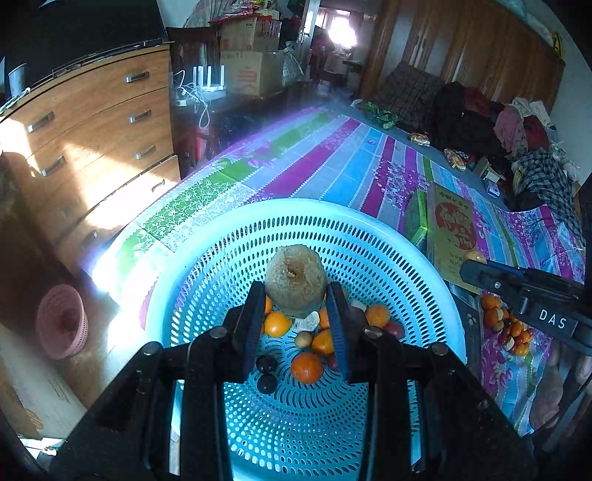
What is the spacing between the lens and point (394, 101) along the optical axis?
5.060 ft

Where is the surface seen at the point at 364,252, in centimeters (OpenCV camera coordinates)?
(10.9, 2.5, 33.1)

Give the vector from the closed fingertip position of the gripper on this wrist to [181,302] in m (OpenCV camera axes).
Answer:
(-0.110, 0.032, 0.071)

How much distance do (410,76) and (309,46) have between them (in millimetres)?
1088

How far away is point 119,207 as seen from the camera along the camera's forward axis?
2.627 ft

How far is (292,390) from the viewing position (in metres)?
0.233

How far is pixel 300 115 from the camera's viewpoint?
849 mm

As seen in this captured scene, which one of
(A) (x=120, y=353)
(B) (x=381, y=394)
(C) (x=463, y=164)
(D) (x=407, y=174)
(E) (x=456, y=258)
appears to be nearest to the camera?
(B) (x=381, y=394)

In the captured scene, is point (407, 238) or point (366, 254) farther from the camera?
point (407, 238)

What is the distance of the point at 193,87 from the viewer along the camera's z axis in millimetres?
935

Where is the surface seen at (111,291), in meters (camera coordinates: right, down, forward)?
(-0.295, 0.091, 0.275)

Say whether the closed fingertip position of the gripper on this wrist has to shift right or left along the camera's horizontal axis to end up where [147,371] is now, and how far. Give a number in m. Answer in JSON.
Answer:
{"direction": "left", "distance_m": 0.047}

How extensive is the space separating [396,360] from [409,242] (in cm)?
27.2

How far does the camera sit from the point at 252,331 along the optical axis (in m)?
0.085

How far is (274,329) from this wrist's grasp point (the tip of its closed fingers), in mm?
151

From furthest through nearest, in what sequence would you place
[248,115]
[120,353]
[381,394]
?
[248,115]
[120,353]
[381,394]

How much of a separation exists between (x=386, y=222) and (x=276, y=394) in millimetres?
433

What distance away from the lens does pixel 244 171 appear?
51.3 cm

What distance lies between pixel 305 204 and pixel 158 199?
11.76 inches

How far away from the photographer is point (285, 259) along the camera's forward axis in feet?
0.394

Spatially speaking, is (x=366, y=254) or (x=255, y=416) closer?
(x=255, y=416)

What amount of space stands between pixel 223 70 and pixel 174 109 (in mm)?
402

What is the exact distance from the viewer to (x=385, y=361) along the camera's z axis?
0.061 meters

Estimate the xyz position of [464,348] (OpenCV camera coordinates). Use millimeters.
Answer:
(202, 133, 186)

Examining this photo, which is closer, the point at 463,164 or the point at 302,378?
the point at 302,378

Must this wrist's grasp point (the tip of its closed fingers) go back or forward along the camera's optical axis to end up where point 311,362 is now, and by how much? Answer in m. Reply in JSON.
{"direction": "forward", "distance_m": 0.100}

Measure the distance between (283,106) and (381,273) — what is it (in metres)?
1.748
